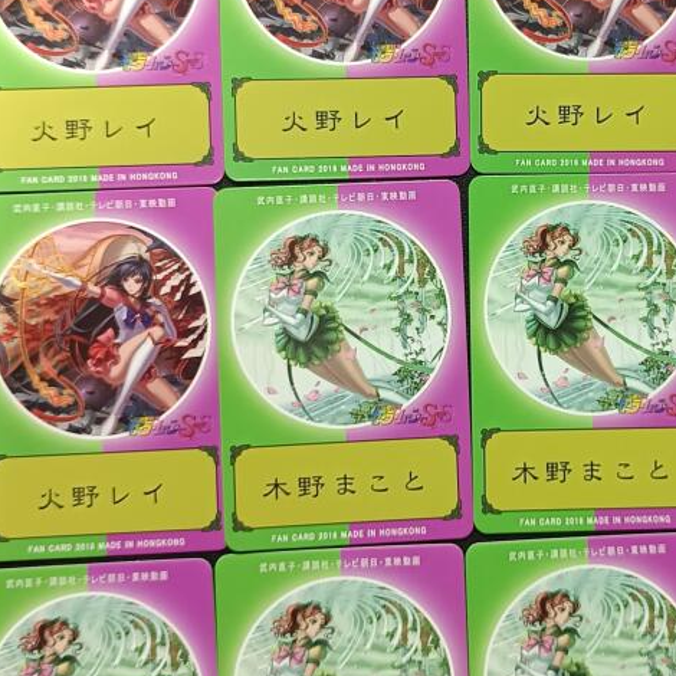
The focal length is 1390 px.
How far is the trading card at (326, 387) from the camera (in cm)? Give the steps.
Endpoints: (342, 184), (342, 545)
Physical span ≈ 8.8 cm
Apparent span = 545 - 184 = 361 px
Depth = focal length × physical span / apparent span = 1390 × 8.8 / 361 = 33.9 cm
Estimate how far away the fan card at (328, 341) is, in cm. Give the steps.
Endpoints: (342, 184), (342, 545)
Physical span ≈ 8.8 cm
Apparent span = 545 - 184 = 361 px
Depth = focal length × physical span / apparent span = 1390 × 8.8 / 361 = 33.9 cm
